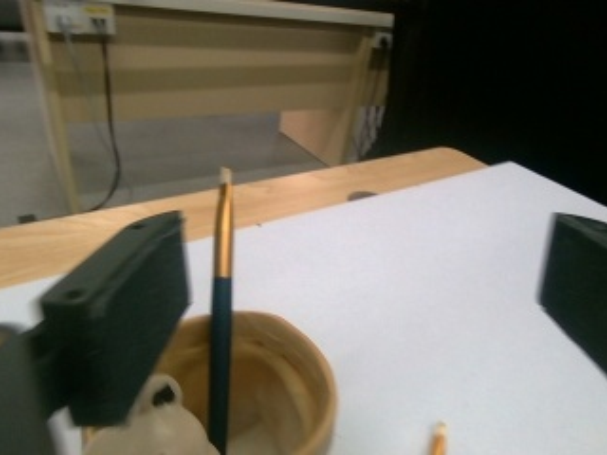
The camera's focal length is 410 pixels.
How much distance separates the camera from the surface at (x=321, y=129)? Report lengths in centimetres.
202.7 cm
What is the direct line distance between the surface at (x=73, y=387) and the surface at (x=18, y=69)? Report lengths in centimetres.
349.8 cm
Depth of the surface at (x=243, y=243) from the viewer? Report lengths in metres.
0.324 m
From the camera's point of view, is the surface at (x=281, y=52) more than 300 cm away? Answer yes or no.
no
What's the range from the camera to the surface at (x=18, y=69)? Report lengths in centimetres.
281.0 cm
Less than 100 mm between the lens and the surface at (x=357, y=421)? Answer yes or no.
no
